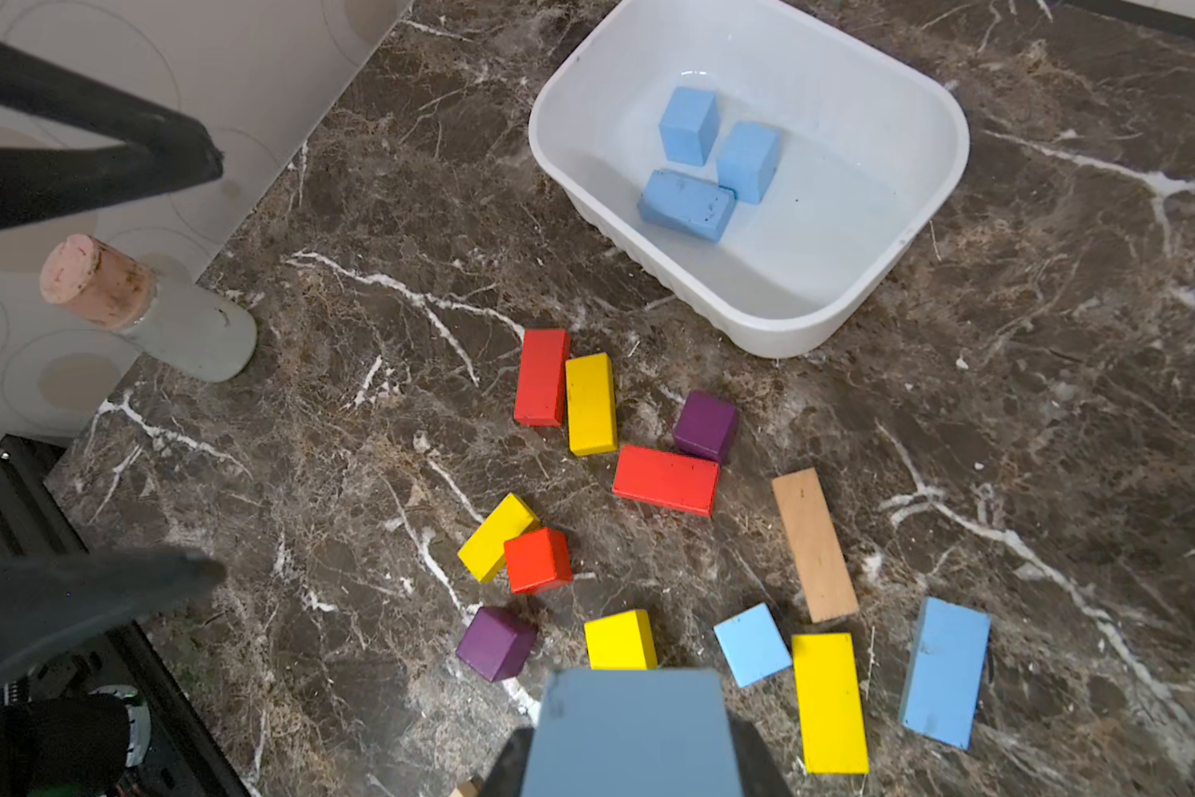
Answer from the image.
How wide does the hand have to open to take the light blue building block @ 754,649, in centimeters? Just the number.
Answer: 2.9
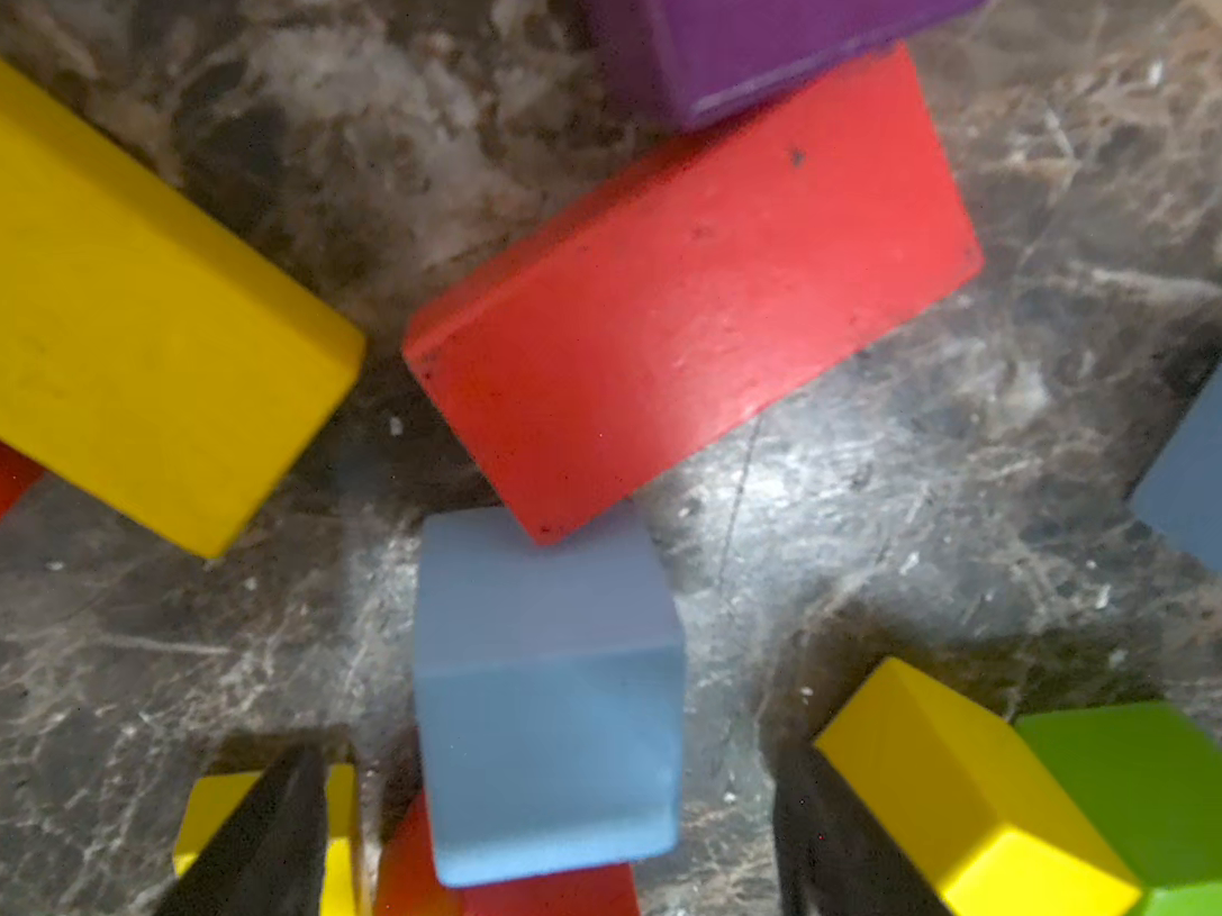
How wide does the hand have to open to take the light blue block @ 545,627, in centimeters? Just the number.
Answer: 2.9
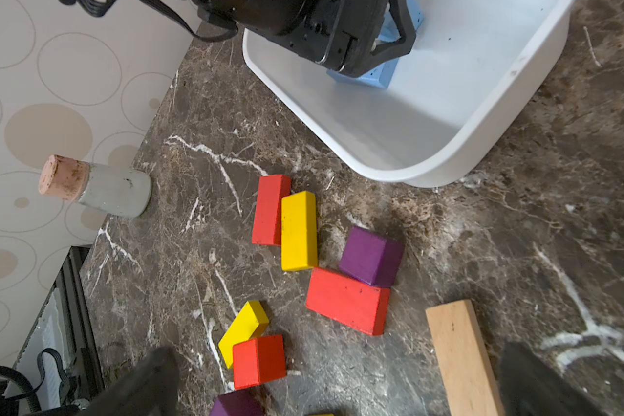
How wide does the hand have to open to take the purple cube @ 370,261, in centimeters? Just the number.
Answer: 3.9
